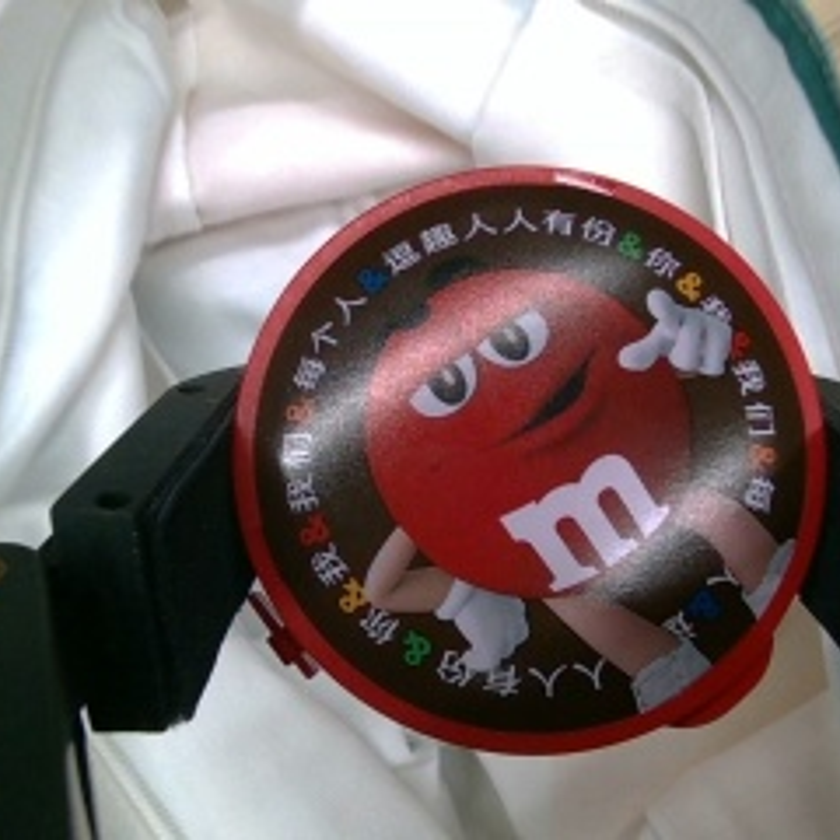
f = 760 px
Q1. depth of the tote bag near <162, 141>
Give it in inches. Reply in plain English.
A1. The tote bag near <162, 141> appears at a camera distance of 8.9 inches.

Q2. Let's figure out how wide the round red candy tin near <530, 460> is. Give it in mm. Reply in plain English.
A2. The physical width of the round red candy tin near <530, 460> comes out to 65 millimeters.

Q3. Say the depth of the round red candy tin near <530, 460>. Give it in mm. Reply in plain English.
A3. From the viewpoint of this photo, the round red candy tin near <530, 460> is 82 millimeters away.

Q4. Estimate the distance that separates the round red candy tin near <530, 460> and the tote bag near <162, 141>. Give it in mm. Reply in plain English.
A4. The Euclidean distance from the round red candy tin near <530, 460> to the tote bag near <162, 141> measures 195 millimeters.

